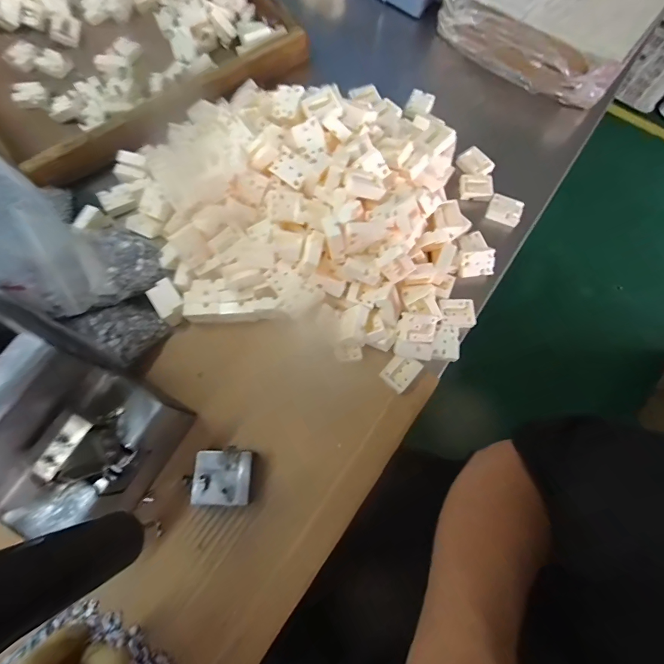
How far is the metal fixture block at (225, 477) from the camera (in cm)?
34.3
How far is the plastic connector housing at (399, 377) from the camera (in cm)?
37.3
